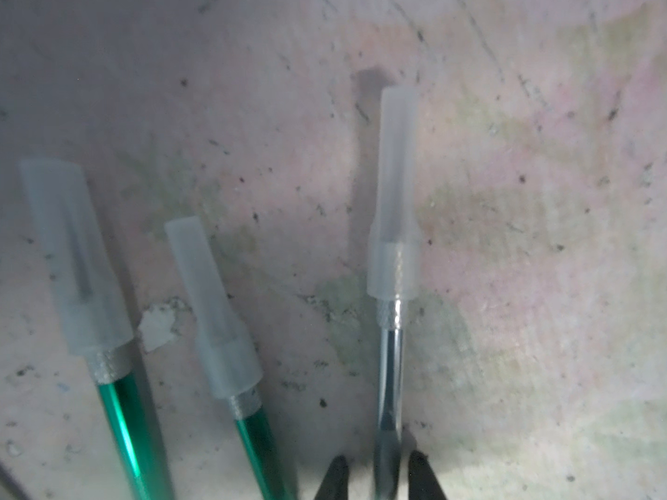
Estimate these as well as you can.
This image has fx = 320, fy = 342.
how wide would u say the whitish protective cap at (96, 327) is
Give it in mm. 14 millimeters
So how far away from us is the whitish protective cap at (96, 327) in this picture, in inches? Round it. 3 inches
